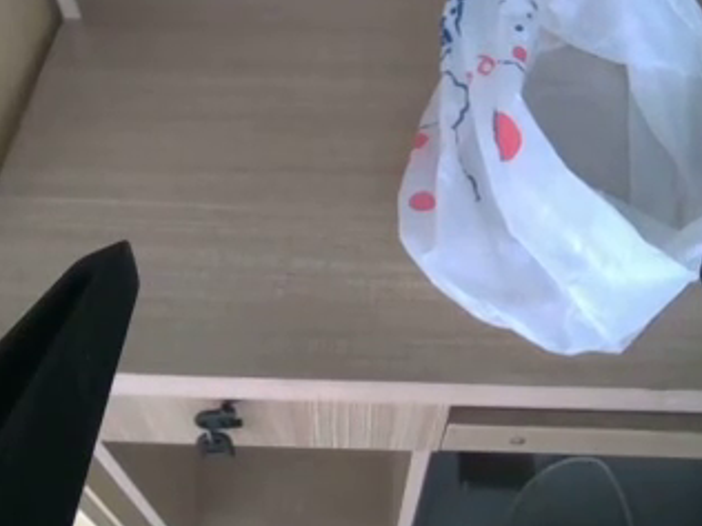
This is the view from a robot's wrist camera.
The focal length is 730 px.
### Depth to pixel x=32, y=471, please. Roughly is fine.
9 cm

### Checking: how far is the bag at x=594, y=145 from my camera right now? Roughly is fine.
53 cm

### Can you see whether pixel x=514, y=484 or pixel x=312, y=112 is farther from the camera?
pixel x=514, y=484

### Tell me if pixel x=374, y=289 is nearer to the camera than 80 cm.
yes

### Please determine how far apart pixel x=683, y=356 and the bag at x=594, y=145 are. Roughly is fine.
17 cm

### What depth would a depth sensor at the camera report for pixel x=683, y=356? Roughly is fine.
43 cm

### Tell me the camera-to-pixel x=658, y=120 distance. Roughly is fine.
53 cm

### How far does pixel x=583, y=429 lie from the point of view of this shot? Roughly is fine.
50 cm

